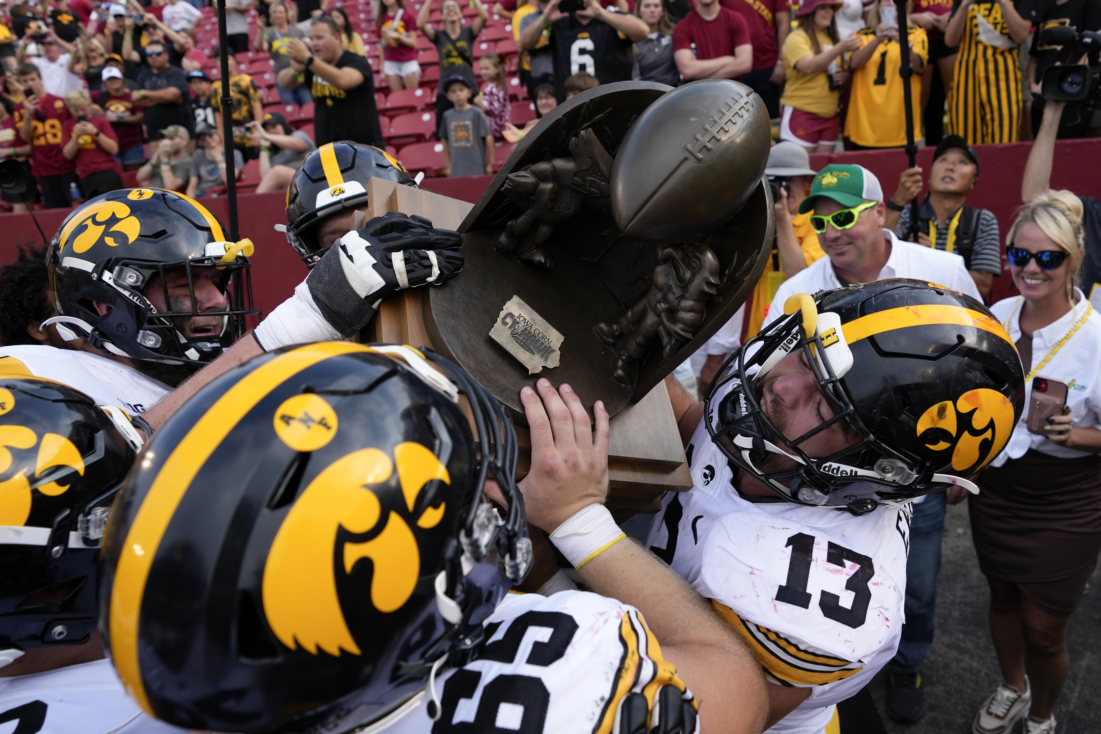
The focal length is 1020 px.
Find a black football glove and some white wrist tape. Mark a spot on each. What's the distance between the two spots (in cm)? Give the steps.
Black football glove: pixel (381, 266), depth ≈ 120.8 cm
White wrist tape: pixel (294, 322), depth ≈ 126.6 cm
Offset across the image ≈ 13.3 cm
Depth offset = 126.6 - 120.8 = 5.8 cm
Straight-line distance = √(offset across the image² + depth offset²) = √(13.3² + 5.8²) = 14.5 cm
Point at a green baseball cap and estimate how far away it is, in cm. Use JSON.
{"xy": [843, 186], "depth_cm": 219.7}
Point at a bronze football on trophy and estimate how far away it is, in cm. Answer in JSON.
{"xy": [690, 161], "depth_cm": 109.6}
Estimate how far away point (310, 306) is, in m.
1.269
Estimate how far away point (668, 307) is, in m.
1.240
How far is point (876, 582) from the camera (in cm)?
120.6
